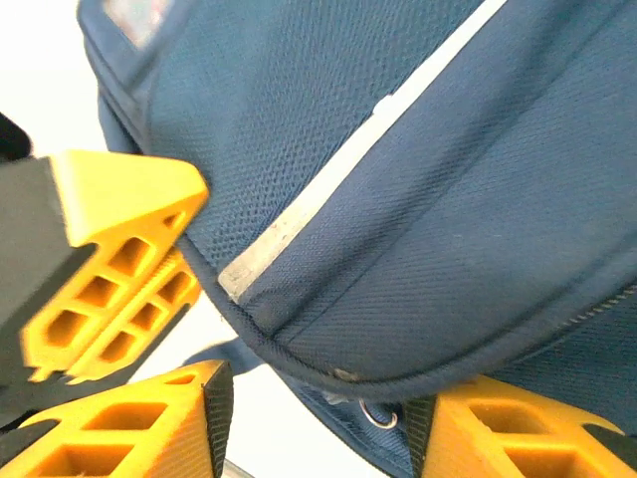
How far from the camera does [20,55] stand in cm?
46.0

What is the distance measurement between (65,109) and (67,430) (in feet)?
1.41

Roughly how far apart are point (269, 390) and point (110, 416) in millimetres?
178

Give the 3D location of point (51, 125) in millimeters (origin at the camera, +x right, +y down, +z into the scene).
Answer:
(-278, -116, 407)

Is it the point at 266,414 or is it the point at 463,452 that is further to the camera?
the point at 266,414

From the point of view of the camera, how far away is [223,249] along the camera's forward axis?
0.10m

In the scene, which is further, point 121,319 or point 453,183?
point 121,319

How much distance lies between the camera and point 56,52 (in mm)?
417

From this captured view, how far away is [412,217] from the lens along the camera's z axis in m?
0.09

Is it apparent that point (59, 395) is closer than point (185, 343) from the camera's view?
Yes

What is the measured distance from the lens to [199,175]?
0.376 ft

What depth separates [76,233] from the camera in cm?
9.0

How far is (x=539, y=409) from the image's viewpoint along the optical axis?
2.65 inches

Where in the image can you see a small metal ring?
[376, 413]

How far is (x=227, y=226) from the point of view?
0.10 meters

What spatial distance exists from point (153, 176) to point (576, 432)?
110mm

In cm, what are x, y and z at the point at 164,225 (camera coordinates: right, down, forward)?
(-4.1, -0.3, 10.6)

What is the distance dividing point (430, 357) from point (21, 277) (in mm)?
92
